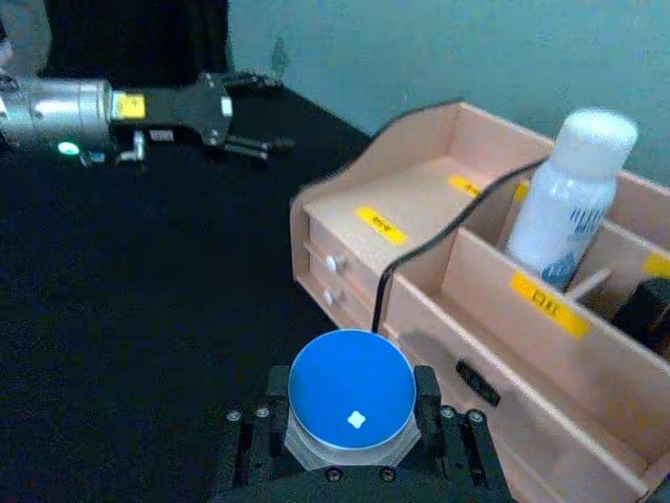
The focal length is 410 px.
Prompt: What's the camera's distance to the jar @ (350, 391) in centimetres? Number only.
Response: 15.3

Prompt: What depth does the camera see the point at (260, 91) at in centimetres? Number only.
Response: 39.2

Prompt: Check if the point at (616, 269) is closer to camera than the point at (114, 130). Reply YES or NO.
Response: YES

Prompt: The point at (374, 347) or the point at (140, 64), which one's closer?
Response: point at (374, 347)

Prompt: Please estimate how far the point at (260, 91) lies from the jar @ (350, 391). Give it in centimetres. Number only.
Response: 32.4

